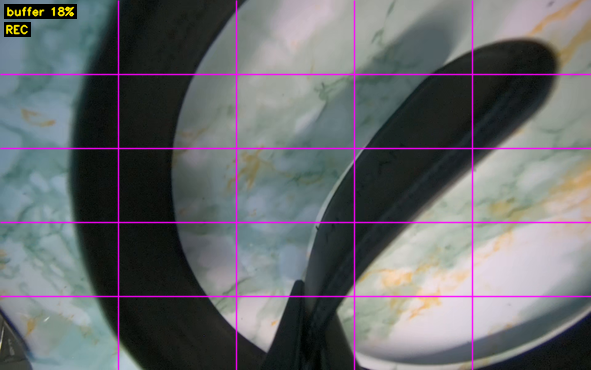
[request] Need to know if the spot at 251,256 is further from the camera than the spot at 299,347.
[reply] yes
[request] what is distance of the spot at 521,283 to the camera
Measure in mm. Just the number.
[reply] 95
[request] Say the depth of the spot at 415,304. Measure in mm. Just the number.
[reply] 103
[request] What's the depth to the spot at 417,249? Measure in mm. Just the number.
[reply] 91
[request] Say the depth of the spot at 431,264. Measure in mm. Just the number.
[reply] 94
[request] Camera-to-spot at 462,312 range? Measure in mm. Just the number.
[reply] 104
